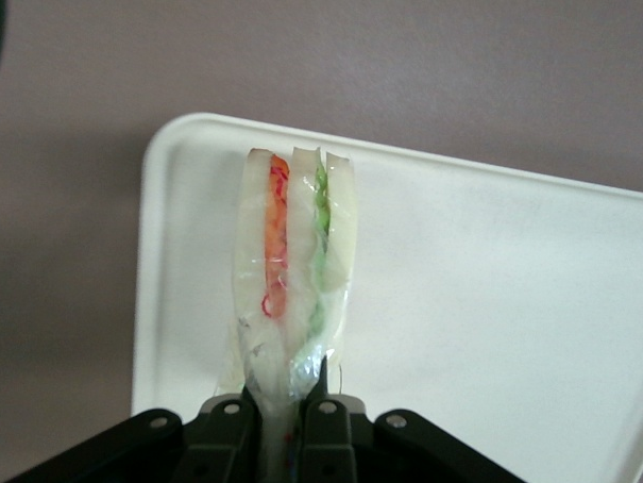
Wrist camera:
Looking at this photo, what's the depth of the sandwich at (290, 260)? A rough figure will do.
6 inches.
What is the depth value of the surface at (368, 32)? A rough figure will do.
9 inches.
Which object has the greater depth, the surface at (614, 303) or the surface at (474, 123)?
The surface at (614, 303).
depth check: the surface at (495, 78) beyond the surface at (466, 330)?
No.
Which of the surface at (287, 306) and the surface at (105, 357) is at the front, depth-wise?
The surface at (287, 306).
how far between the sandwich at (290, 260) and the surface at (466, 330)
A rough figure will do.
7 inches.
